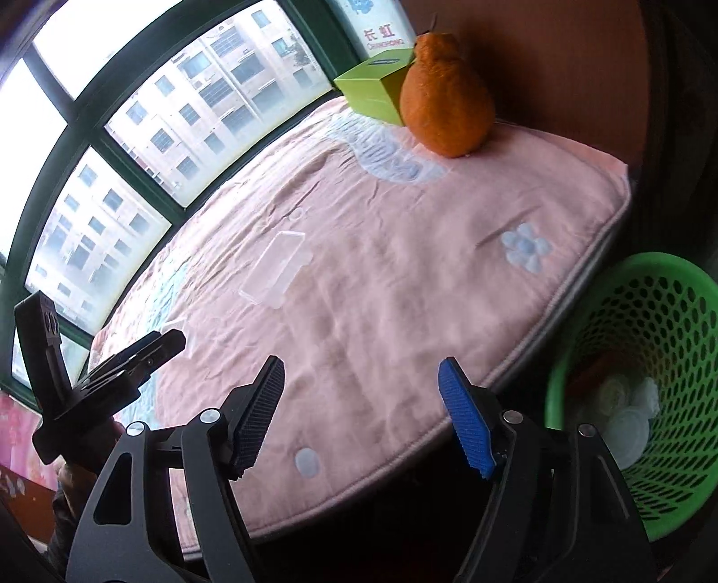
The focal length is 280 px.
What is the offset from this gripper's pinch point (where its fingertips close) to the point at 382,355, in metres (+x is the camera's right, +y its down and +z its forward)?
(0.014, 0.011, 0.068)

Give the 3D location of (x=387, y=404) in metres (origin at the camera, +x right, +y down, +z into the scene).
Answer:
(0.018, 0.078, 0.175)

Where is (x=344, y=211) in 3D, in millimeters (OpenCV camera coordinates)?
(-20, -91, 315)

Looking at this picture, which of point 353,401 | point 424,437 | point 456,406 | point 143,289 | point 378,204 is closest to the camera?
point 456,406

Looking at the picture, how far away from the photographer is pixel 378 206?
291 millimetres

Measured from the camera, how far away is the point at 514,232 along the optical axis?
0.198 meters

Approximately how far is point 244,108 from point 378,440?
795mm

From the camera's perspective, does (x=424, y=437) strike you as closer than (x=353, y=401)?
Yes

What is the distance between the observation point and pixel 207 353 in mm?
299

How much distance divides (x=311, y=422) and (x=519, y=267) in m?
0.197

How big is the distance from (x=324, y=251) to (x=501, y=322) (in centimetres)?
19.3

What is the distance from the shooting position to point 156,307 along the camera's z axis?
0.462 metres

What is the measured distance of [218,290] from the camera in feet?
1.173

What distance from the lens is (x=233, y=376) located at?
259 mm

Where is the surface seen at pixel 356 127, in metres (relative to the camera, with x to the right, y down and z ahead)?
(-0.010, -0.301, 0.451)

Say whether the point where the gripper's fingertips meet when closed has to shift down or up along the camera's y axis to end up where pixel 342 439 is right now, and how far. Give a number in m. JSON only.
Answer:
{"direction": "down", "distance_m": 0.070}

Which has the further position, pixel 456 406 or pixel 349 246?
pixel 349 246

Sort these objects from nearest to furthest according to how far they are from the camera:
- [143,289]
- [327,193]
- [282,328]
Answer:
[282,328]
[327,193]
[143,289]

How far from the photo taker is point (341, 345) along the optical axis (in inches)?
8.60

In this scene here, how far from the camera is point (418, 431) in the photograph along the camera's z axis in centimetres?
15.7

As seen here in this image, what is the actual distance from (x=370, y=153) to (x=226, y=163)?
0.509 m

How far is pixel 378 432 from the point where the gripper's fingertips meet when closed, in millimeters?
71

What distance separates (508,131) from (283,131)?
60.5 centimetres

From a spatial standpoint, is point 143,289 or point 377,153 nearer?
point 377,153

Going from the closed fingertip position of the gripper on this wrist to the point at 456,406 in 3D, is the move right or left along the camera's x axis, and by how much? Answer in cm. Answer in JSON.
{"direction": "right", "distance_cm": 3.5}

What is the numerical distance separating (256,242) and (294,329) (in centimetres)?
18.1

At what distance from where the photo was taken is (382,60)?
370mm
